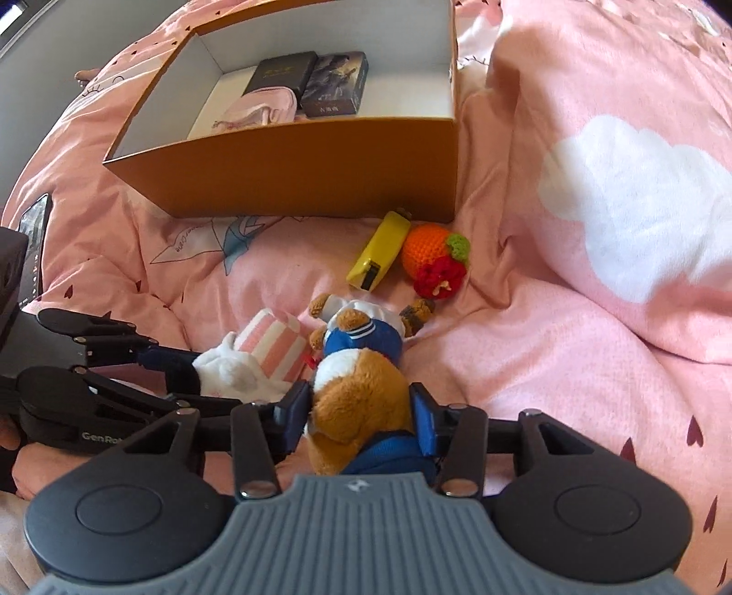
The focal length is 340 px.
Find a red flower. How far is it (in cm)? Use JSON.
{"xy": [438, 279], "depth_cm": 21.9}
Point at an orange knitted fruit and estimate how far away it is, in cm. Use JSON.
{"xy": [425, 242], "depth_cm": 22.3}
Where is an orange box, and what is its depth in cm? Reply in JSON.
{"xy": [374, 162], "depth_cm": 20.5}
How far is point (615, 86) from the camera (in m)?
0.151
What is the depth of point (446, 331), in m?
0.227
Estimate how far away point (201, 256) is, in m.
0.306
